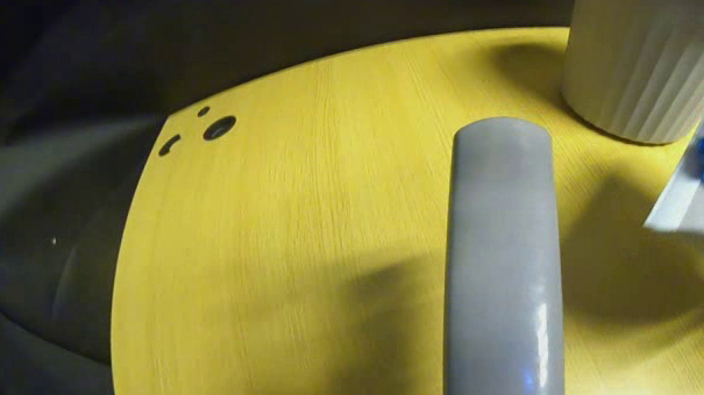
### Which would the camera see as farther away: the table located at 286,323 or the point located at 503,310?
table

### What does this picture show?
It shows a yellow wood-grain tabletop with a smooth grey rounded bar reaching in from the bottom, part of a pale ridged container at the top right, and dark surroundings.

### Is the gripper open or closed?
It's not clear from this photo, because only a grey rounded bar that may be part of the gripper can be seen.

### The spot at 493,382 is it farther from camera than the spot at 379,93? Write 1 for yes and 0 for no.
0

